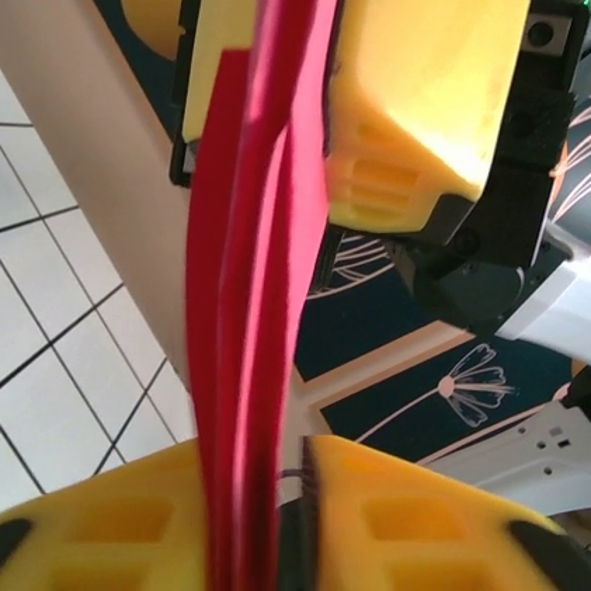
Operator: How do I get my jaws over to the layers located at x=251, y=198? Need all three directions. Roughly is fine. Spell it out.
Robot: left zero inches; up two inches; back one inch
